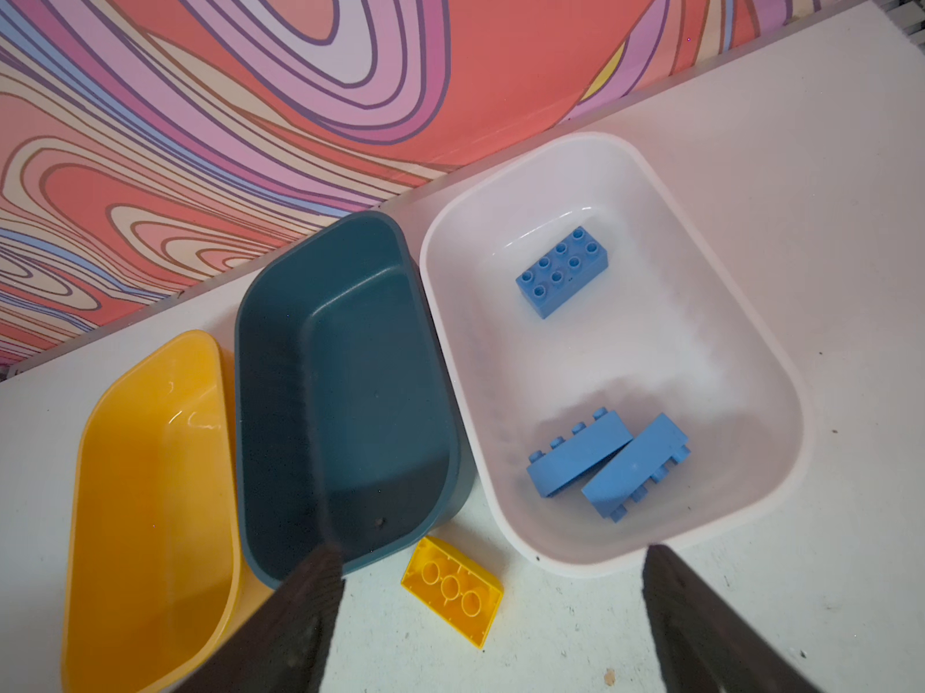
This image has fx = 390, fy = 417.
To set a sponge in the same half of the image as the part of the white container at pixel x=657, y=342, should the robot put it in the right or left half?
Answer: right
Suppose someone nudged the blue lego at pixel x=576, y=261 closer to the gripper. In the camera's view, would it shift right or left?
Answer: left
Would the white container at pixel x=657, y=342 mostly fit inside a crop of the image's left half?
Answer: no
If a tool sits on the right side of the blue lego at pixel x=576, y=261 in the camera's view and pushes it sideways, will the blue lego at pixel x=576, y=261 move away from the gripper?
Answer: no
